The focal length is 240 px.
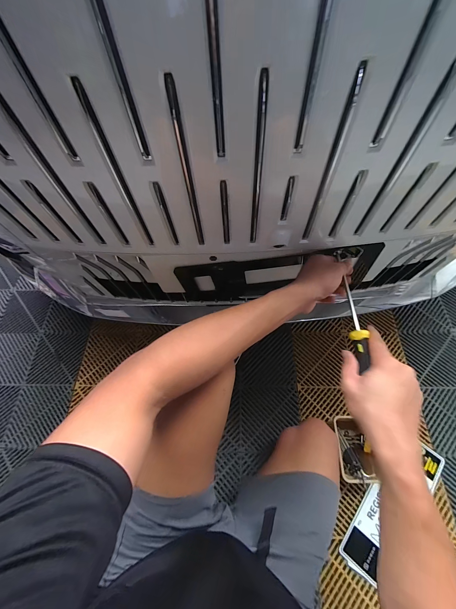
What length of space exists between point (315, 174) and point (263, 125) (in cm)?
8.7

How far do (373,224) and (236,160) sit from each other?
9.60 inches

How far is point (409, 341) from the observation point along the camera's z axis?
2.872 feet

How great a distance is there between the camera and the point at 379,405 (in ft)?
0.938

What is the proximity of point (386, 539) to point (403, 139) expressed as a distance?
450 millimetres

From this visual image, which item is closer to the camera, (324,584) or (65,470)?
(65,470)

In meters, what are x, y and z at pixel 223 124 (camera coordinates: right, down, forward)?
(-0.005, -0.181, 0.242)

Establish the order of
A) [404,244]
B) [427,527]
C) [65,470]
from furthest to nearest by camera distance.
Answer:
[404,244] > [427,527] > [65,470]

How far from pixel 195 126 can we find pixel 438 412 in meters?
1.032

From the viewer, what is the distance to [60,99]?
0.744ft

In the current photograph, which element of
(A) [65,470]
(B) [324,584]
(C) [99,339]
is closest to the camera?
(A) [65,470]

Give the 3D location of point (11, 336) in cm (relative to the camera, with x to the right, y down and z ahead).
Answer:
(-86.2, 12.8, 95.2)

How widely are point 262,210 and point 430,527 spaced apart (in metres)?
0.406

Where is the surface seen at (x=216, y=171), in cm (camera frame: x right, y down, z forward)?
(-1.3, -15.7, 28.2)

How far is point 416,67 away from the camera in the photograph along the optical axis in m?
0.211

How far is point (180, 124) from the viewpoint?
24.0 centimetres

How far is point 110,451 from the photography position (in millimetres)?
192

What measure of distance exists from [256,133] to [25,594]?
1.226 feet

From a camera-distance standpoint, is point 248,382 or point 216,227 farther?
point 248,382

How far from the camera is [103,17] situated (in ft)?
0.601

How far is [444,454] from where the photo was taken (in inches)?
28.32

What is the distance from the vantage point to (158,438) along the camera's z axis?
337 millimetres

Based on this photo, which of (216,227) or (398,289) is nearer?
(216,227)
